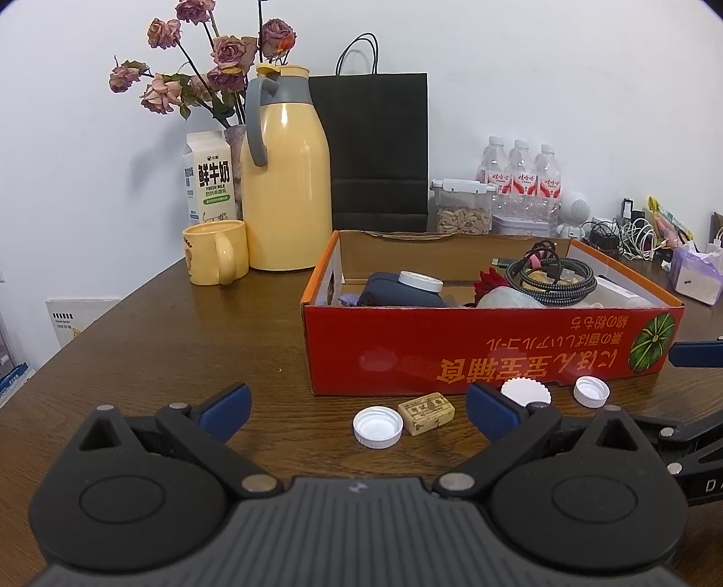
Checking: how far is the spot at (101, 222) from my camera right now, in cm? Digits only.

71.2

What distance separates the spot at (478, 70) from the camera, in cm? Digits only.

56.7

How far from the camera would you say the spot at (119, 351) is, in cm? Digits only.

28.2

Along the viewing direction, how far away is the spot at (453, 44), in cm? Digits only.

54.6

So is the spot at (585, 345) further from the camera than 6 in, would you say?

Yes

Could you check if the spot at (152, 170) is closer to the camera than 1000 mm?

Yes

